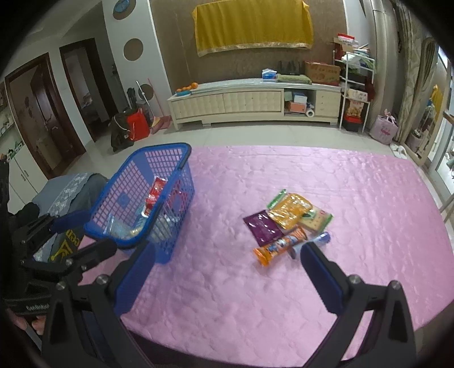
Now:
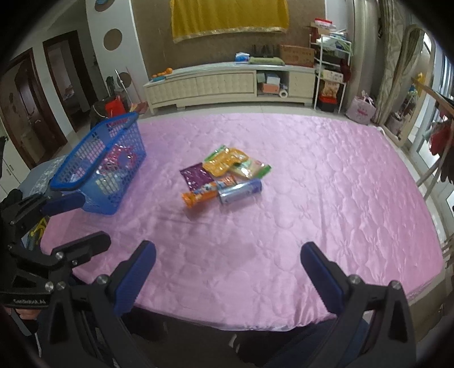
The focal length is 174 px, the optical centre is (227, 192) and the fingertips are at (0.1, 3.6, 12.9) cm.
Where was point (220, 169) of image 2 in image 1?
[290, 221]
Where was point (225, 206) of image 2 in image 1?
[296, 261]
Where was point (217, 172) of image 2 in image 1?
[287, 225]
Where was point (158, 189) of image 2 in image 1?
[219, 239]
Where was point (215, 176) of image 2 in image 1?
[286, 230]
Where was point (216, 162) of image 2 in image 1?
[283, 212]
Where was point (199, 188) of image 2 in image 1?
[274, 245]
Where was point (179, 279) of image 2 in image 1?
[257, 334]
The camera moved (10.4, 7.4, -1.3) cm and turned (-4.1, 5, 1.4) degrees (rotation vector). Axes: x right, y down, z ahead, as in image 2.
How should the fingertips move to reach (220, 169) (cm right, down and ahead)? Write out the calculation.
Same point in image 1: (290, 221)
Lens distortion: small
With the camera's turn undone = (290, 221) rotated by (4.1, -5, -1.4) degrees = (273, 206)
Disparity in x = 273 - 220 = 53 px
Pixels from centre = 273 - 227 = 46 px
Depth = (focal length * move right - pixels from centre * move ahead) / disparity = (174 * 10.4 - 46 * (-1.3)) / 53 = (1809.6 - (-59.8)) / 53 = 1869.4 / 53 = 35.3 cm
Right of the camera = (x - centre x) * depth / focal length = (220 - 227) * 35.3 / 174 = -1.4 cm
Down from the camera = (y - centre y) * depth / focal length = (169 - 192) * 35.3 / 174 = -4.7 cm
Offset = (right, down, depth) - fingertips = (-1.4, -4.7, 35.3) - (0.1, 3.6, 12.9) = (-1.5, -8.3, 22.4) cm
Would closing now pinch that exact spot? no
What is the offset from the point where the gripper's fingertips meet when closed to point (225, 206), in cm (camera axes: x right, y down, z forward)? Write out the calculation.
Same point in image 1: (296, 261)
Lens distortion: too large to triangulate
Depth: about 30.7 cm
Right of the camera = (x - centre x) * depth / focal length = (225 - 227) * 30.7 / 174 = -0.4 cm
Down from the camera = (y - centre y) * depth / focal length = (206 - 192) * 30.7 / 174 = 2.5 cm
Offset = (right, down, depth) - fingertips = (-0.4, 2.5, 30.7) - (0.1, 3.6, 12.9) = (-0.5, -1.1, 17.8) cm
Would closing now pinch that exact spot? no
